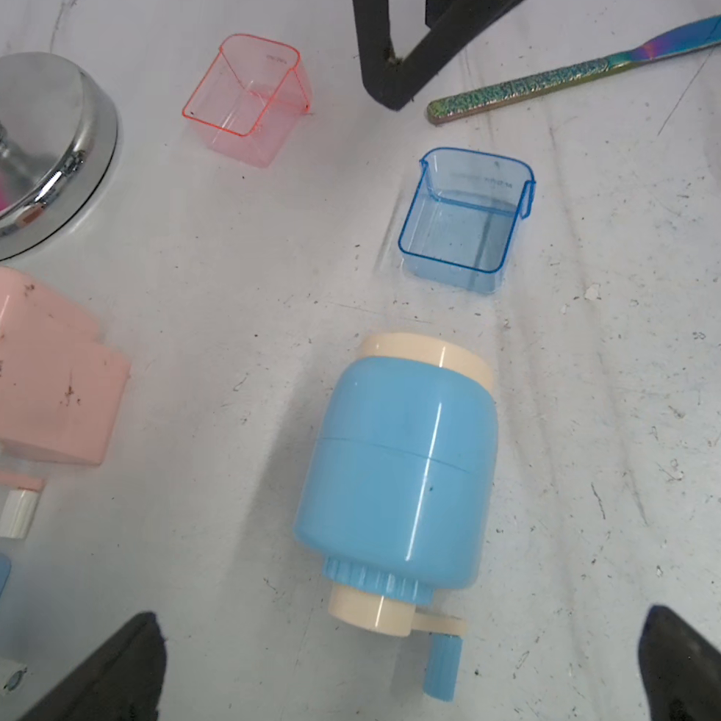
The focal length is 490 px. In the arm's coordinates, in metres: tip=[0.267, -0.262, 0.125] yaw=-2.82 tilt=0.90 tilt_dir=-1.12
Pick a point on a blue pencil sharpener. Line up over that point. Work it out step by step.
Blue pencil sharpener: at (393, 505)
Going straight down, the gripper lands at: (409, 617)
Offset right in the picture: about -0.001 m
Offset up in the picture: about 0.026 m
Picture right, in the arm's axes = (cos(yaw), sin(yaw)) = (cos(-2.82), sin(-2.82)) = (-0.949, -0.316)
Picture up, in the arm's axes = (-sin(yaw), cos(yaw)) = (0.316, -0.949)
Move = offset right * picture right + offset up * picture up = -0.001 * (-0.949, -0.316) + 0.026 * (0.316, -0.949) = (0.009, -0.024) m
Goal = tip + move = (0.267, -0.262) + (0.009, -0.024) = (0.276, -0.286) m
Length of the move = sqrt(0.009^2 + (-0.024)^2) = 0.026 m
Lined up before moving (within 0.02 m)? 0.026 >= 0.02, so no
